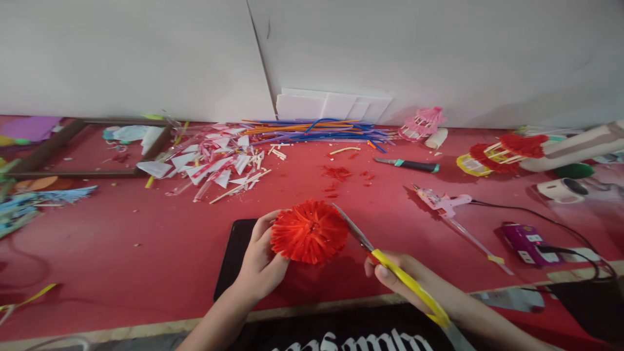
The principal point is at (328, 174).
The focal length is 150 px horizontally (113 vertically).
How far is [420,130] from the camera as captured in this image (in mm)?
459

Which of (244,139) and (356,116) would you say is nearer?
(244,139)

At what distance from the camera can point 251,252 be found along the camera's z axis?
8.14 inches

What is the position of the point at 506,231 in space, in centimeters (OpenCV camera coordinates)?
(41.0, 17.6, 35.7)

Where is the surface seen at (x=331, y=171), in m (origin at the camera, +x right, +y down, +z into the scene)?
(0.009, -0.010, 0.404)

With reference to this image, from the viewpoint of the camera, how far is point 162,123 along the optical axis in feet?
1.31

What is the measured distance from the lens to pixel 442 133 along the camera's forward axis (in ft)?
1.68

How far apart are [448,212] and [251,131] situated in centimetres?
56.3

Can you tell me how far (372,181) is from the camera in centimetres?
40.3

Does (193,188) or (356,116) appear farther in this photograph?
(356,116)

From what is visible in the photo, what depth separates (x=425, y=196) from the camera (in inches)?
14.67

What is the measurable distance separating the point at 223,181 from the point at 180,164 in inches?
4.89

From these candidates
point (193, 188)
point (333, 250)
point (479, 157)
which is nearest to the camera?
point (333, 250)

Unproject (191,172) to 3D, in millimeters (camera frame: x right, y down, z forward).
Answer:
(-311, -6, 351)

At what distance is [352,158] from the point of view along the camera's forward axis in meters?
0.44

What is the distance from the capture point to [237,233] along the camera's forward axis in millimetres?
294

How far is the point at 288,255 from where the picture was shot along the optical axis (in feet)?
0.64

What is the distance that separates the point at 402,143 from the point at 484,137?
1.156 feet

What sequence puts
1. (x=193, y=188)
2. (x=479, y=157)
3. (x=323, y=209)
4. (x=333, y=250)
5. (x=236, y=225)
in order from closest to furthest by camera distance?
1. (x=333, y=250)
2. (x=323, y=209)
3. (x=236, y=225)
4. (x=193, y=188)
5. (x=479, y=157)

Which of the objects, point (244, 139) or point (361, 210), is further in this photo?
point (244, 139)

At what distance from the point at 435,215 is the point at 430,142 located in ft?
1.00

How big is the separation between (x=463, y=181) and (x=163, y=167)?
0.78 meters

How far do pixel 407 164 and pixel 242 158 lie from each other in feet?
1.47
